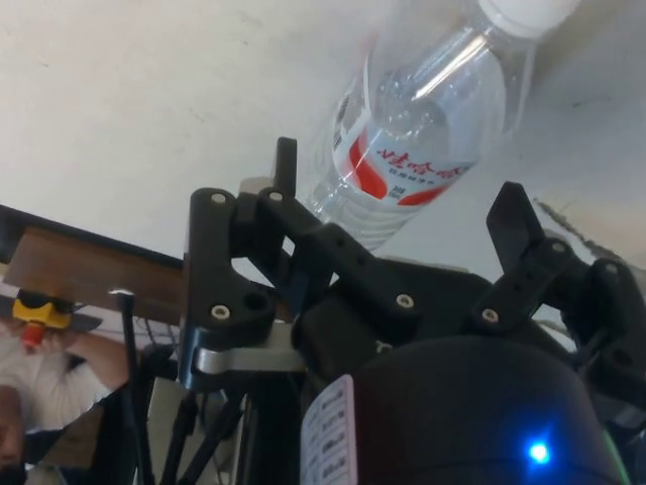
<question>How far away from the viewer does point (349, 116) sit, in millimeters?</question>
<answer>About 264 mm.</answer>
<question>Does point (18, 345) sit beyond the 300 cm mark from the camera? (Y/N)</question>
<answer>N</answer>
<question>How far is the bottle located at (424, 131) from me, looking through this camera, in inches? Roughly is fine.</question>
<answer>I'd say 9 in.</answer>
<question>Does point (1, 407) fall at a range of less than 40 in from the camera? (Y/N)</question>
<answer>N</answer>
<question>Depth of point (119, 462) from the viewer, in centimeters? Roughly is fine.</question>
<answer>Somewhere near 308 cm.</answer>
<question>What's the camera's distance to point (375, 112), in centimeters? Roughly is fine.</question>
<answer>It's roughly 24 cm from the lens.</answer>
